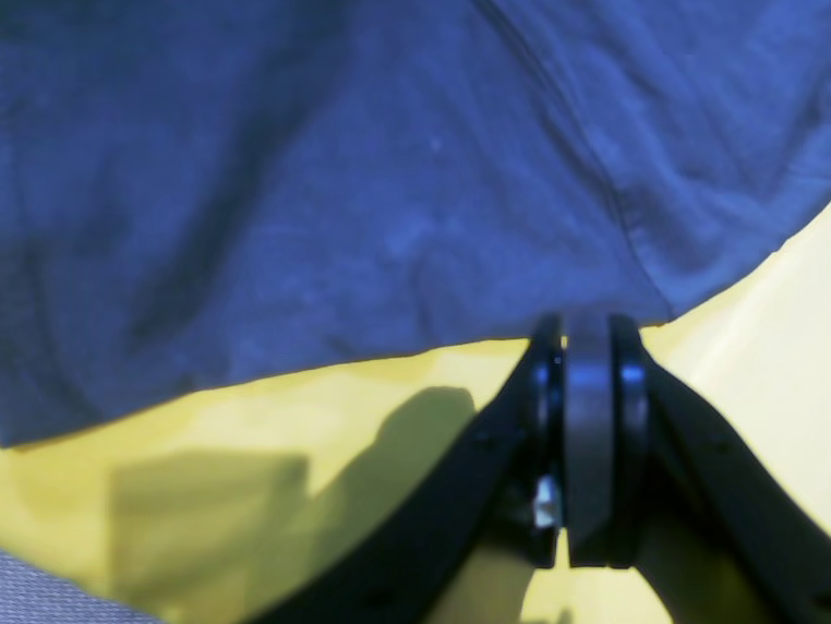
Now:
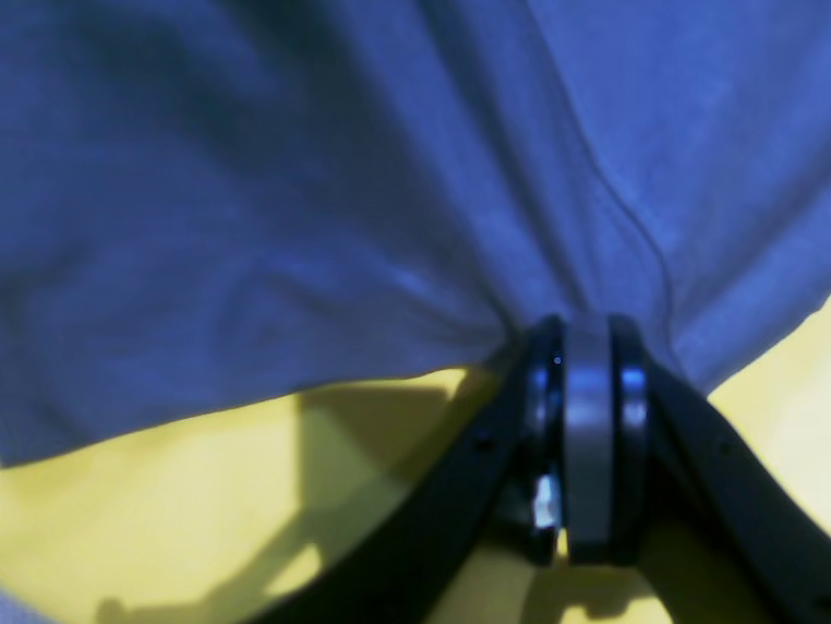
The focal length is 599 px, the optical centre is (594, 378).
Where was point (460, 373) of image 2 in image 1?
hidden
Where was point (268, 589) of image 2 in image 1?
hidden
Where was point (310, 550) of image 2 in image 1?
hidden
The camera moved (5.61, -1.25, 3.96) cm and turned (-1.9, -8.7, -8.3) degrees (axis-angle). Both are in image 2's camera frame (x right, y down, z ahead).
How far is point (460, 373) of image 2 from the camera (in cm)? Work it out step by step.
In image 1: hidden, so can't triangulate
Estimated depth ≈ 16.3 cm
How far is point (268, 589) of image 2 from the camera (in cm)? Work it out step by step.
In image 1: hidden, so can't triangulate
Estimated depth ≈ 16.9 cm
